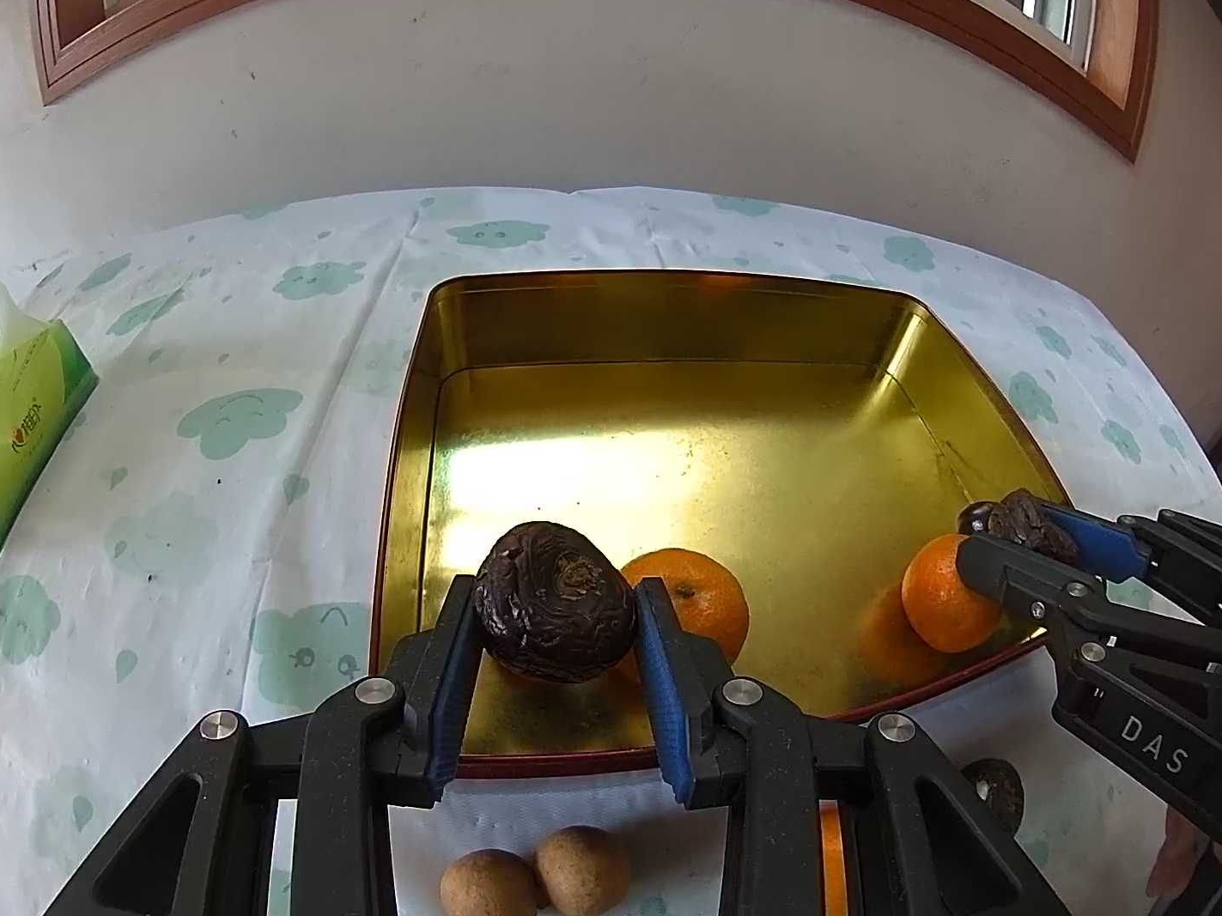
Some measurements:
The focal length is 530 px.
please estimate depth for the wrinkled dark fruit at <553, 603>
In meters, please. Approx. 0.101 m
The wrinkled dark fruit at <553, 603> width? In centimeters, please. Approx. 3.5 cm
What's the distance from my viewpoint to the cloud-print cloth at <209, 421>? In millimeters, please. Approx. 216 mm
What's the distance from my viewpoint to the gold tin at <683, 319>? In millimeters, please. Approx. 227 mm
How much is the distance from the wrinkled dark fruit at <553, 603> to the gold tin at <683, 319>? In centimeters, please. Approx. 16.4 cm
